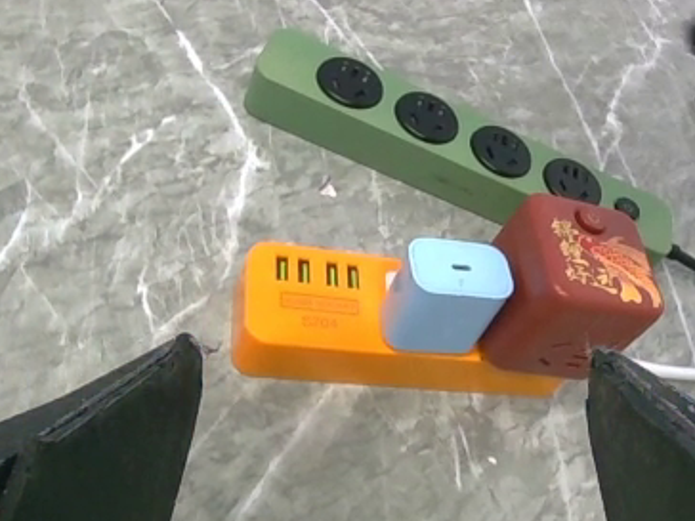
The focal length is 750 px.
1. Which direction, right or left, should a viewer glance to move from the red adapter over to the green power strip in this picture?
left
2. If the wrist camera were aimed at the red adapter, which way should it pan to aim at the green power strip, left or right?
left
